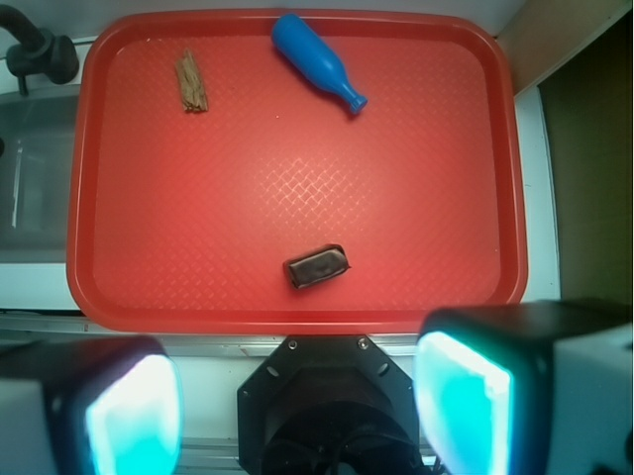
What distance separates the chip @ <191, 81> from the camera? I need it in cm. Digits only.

29.3

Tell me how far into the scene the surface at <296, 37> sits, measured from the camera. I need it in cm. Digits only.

28.5

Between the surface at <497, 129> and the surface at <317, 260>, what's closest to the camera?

surface at <317, 260>

